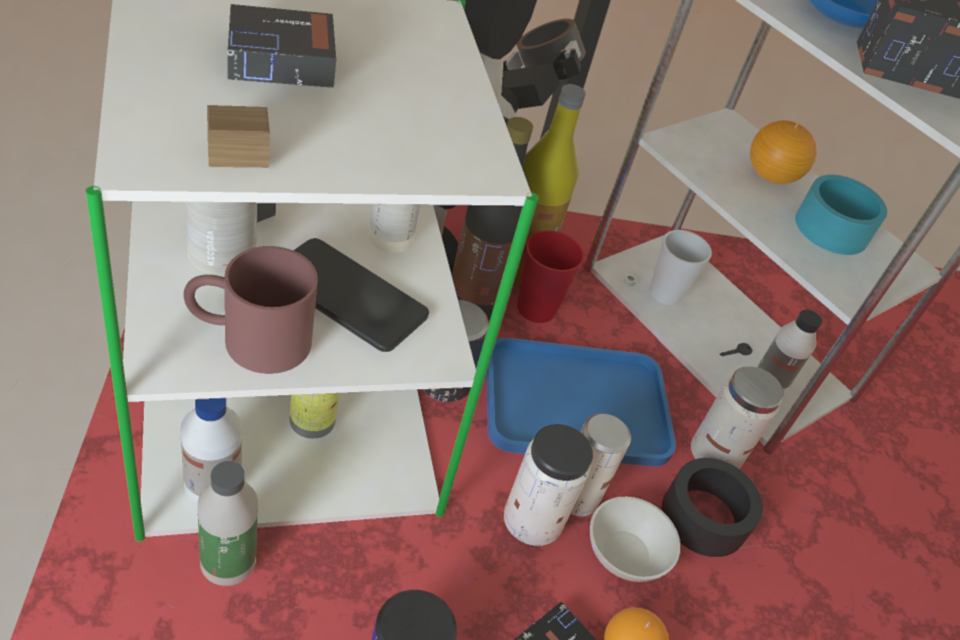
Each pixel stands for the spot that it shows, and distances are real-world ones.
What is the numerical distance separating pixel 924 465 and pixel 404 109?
0.882 m

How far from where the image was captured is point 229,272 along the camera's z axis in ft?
2.679

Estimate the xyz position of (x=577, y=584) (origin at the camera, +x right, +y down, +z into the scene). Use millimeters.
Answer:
(106, 289, 1029)

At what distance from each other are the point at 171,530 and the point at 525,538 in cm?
37.6

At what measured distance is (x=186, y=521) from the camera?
983 mm

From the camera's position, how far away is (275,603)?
950 mm

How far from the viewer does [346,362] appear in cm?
87.7

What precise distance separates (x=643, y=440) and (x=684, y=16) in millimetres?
512

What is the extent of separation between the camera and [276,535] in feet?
3.286

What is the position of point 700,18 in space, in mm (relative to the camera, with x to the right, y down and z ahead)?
(868, -1187, 3710)

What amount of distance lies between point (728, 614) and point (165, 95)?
30.79 inches

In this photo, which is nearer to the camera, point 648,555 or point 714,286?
point 648,555

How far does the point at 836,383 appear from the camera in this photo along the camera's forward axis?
131.1 centimetres

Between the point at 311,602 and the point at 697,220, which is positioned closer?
the point at 311,602

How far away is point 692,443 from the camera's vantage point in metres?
1.183

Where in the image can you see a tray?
(576,393)

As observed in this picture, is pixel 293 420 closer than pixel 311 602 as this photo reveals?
No

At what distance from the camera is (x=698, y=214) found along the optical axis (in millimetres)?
2818
